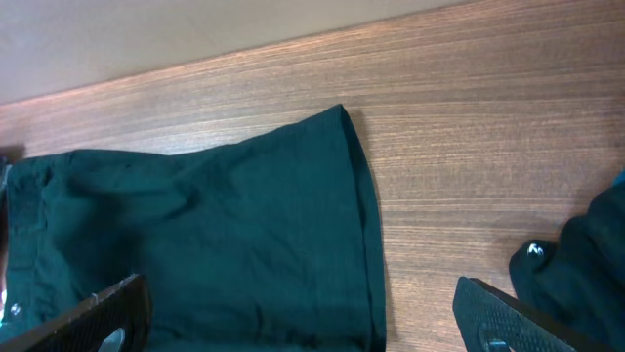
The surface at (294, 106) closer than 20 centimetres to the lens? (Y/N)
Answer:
N
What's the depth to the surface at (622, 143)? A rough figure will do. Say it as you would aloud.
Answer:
twenty-seven centimetres
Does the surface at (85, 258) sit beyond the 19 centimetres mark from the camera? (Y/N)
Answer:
Y
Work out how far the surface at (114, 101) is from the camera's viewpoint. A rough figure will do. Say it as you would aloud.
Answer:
forty-eight centimetres
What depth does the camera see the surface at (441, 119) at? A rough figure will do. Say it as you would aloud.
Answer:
thirty-two centimetres
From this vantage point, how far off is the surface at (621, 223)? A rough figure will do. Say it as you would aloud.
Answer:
twenty-four centimetres
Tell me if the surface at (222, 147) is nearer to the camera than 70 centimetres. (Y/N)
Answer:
Y
